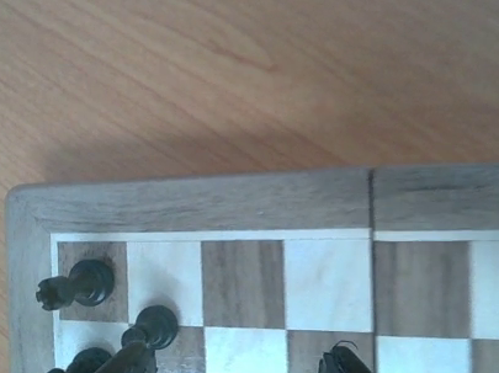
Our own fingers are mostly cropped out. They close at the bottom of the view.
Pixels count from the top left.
### By how much, and which way, is the black pawn @ x=154, y=328 off to the side of the gripper (centimeters)?
left by 3.0 centimeters

### Measure how far the board @ x=474, y=305 is from the gripper's fingertips. Give it in centimeters.
9.1 centimeters

### What's the along-axis gap between the gripper tips and the black pawn @ x=154, y=328 (centimeters)?
5.9 centimeters

